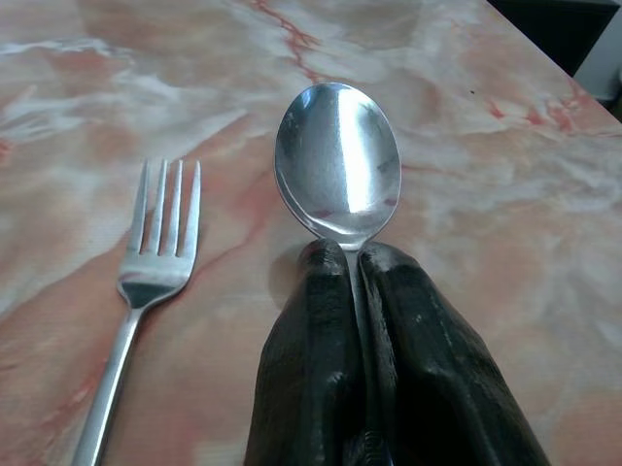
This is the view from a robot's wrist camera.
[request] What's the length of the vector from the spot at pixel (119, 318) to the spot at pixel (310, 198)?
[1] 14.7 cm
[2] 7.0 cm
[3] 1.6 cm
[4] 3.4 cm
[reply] 2
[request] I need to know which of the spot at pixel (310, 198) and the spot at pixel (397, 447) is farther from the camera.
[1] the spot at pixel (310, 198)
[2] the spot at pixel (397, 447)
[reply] 1
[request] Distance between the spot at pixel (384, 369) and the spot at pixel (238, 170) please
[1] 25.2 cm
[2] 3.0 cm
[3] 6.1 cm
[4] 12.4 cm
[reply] 4
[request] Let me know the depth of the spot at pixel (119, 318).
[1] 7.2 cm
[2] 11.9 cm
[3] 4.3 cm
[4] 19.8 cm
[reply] 2
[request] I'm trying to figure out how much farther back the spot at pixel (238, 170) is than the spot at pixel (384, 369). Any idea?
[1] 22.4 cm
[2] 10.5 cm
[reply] 2
